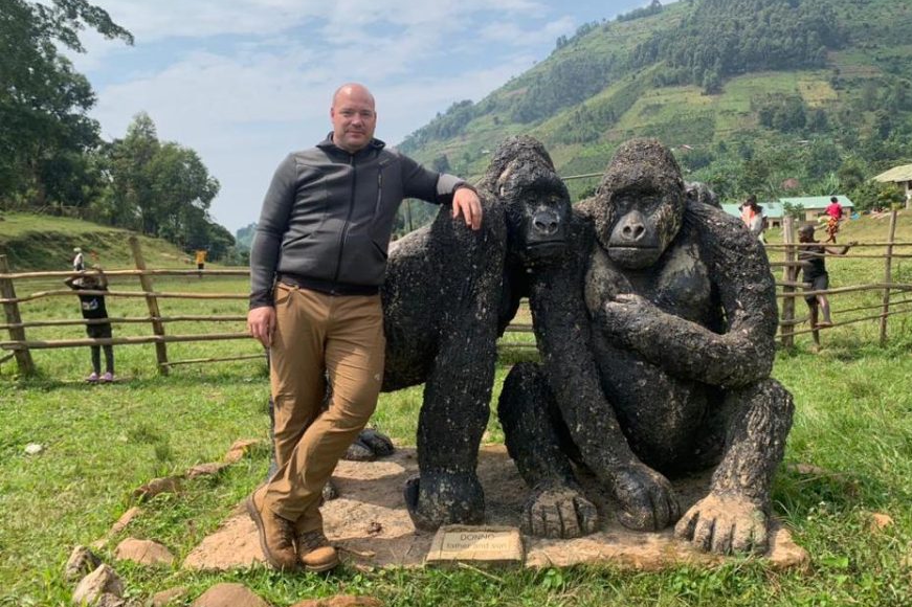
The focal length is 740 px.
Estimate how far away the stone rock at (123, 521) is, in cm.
366.0
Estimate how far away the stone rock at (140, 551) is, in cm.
315.6
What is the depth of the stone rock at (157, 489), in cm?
401.6
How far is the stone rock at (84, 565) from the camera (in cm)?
295.5
